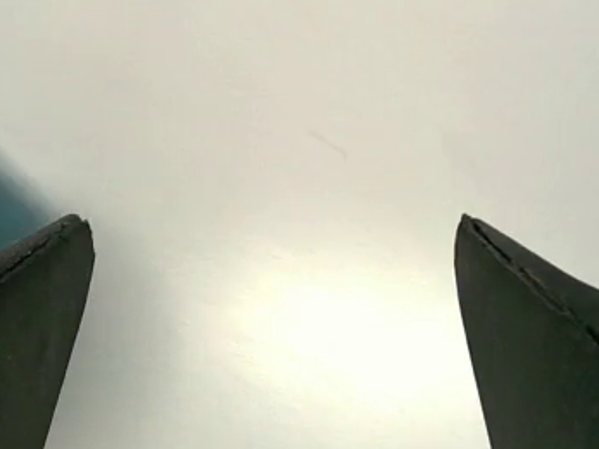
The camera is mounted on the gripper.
The camera's distance to point 40,59 comes out to 61.2 centimeters.
The camera's distance to point 503,187 comes out to 50.7 centimeters.
The camera's distance to point 258,308 comes out to 51.0 centimeters.
The camera's distance to point 296,379 comes out to 49.0 centimeters.
The camera's distance to point 202,439 comes out to 48.8 centimeters.
The camera's distance to point 206,296 comes out to 51.9 centimeters.
The range from the camera to point 59,266 is 13.3 centimeters.
Point 202,439 and point 40,59 sit about 36.9 centimeters from each other.
